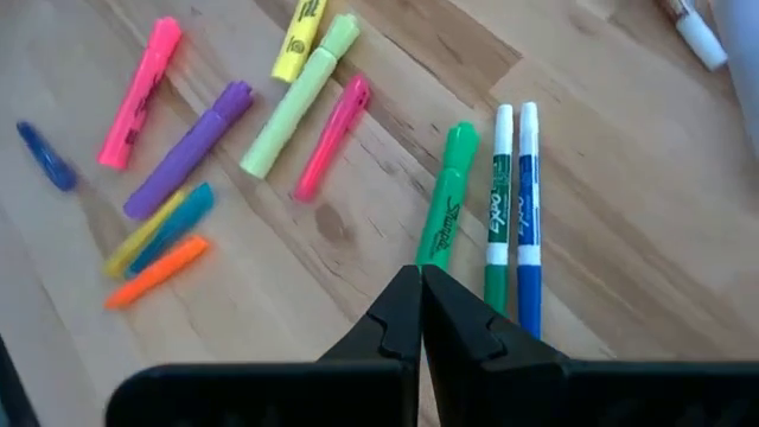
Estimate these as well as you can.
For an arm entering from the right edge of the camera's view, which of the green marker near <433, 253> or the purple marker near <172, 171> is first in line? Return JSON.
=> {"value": "the green marker"}
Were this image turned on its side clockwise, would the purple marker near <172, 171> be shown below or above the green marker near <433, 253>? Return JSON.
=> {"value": "above"}
